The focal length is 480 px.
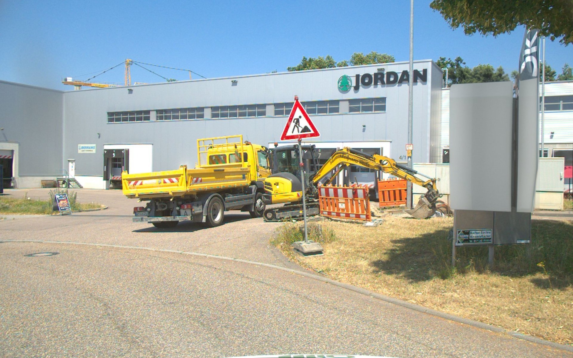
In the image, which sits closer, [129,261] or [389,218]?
[129,261]

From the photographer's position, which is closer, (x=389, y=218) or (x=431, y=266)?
(x=431, y=266)

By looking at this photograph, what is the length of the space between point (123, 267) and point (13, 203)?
1136 inches

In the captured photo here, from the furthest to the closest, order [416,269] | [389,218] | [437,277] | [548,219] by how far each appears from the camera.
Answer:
[389,218] → [548,219] → [416,269] → [437,277]

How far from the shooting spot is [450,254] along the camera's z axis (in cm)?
762

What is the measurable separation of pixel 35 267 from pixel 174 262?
2.54 metres

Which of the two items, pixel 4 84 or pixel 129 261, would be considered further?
pixel 4 84

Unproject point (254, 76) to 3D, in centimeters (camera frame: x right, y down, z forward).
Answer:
(-359, -932, 4717)

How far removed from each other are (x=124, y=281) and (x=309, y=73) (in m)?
38.6

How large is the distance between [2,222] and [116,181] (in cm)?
3539

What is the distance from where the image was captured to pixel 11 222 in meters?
22.0

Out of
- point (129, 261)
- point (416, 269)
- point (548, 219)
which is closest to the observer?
point (416, 269)

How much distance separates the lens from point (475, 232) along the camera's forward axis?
7131 mm

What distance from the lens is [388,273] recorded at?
7414 millimetres

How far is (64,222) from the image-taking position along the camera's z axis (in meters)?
20.7

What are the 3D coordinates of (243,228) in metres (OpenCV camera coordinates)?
(-1.46, 1.53, 14.74)

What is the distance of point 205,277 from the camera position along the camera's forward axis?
306 inches

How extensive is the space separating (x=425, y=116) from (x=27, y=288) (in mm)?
36432

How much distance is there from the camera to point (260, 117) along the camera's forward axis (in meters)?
46.9

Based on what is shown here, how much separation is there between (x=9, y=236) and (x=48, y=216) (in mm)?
8207

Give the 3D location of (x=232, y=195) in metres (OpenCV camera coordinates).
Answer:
(-2.07, 0.65, 16.98)

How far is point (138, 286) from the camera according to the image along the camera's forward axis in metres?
7.01

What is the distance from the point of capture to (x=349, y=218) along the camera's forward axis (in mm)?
14556
